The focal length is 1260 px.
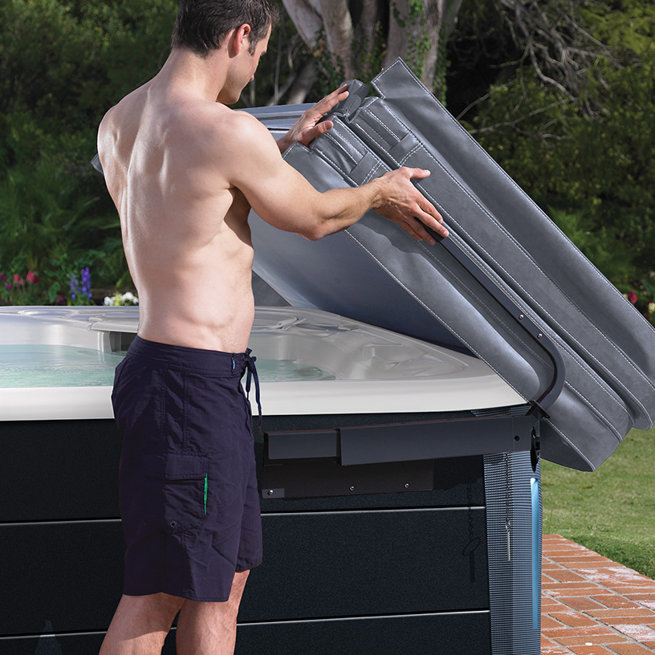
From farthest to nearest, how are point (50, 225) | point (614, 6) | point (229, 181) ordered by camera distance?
1. point (614, 6)
2. point (50, 225)
3. point (229, 181)

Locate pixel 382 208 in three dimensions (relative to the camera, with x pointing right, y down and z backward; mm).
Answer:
(115, -248, -2646)

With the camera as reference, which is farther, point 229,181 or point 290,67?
point 290,67

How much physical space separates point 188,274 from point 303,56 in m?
11.2

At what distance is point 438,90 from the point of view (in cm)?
1024

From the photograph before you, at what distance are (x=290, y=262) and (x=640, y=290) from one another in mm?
9059

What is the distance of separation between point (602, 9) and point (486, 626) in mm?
12312

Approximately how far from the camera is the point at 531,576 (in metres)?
2.70

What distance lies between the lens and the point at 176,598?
2425 mm

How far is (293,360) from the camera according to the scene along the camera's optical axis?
12.6 feet

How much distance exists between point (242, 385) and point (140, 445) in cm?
26

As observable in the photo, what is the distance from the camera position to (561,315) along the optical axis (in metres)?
2.78

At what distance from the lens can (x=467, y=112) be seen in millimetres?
14125

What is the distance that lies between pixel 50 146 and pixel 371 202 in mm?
11175

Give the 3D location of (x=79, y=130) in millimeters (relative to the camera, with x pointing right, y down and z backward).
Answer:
(-2885, -2292, -14908)

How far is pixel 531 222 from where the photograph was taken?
9.03 feet

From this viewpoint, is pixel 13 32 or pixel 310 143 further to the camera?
pixel 13 32

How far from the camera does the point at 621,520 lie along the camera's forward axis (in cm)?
561

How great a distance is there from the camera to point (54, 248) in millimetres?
11487

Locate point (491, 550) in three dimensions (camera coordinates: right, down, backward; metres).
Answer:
(0.35, 0.48, -2.69)

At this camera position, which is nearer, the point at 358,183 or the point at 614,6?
the point at 358,183

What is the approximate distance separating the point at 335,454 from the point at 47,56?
13.3m

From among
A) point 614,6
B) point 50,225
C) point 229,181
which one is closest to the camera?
point 229,181
